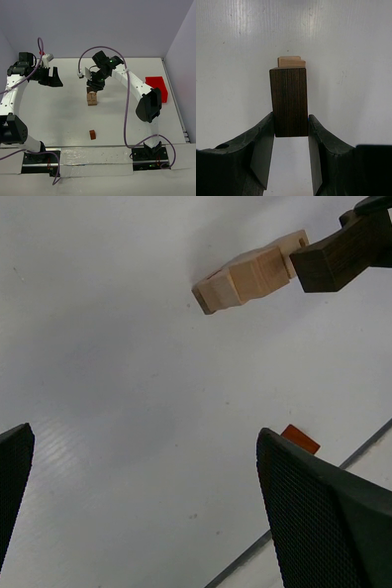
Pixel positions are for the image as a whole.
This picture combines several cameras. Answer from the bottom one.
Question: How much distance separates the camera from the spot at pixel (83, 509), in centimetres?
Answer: 36.3 centimetres.

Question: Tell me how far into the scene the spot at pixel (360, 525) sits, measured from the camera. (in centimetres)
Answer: 7.3 centimetres.

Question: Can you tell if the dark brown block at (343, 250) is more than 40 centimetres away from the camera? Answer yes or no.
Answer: No.

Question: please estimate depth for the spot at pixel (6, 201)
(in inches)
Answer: 11.7 inches.

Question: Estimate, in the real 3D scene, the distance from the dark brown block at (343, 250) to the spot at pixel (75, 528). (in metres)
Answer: 0.321 metres.

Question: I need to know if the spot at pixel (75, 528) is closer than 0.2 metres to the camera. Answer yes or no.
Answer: No.

